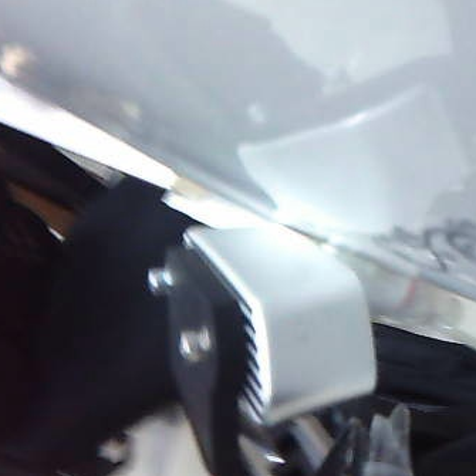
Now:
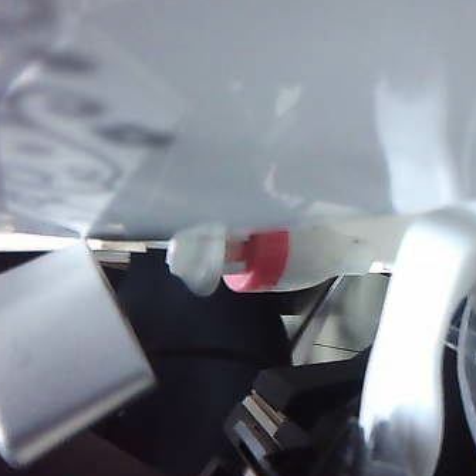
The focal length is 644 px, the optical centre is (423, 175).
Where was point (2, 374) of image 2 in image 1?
[282, 357]
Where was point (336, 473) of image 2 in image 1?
on the gripper
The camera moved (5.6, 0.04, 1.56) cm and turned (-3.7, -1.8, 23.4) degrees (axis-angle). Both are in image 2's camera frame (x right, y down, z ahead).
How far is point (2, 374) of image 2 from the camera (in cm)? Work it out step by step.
Match in image 1: (282, 357)
Lens distortion: small
With the camera's turn undone = (282, 357) rotated by (3.7, 1.8, -23.4) degrees = (378, 349)
Parallax in x = 378 - 2 = 376 px
Pixels from centre = 378 - 423 = -45 px
Depth = (focal length × move right - pixels from centre × move ahead) / parallax = (644 × 5.6 - (-45) × 1.56) / 376 = (3606.4 - (-70.2)) / 376 = 3676.6 / 376 = 9.8 cm
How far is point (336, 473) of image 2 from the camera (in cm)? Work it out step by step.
Match in image 1: it moves with the camera, so can't triangulate
Depth ≈ 8.0 cm
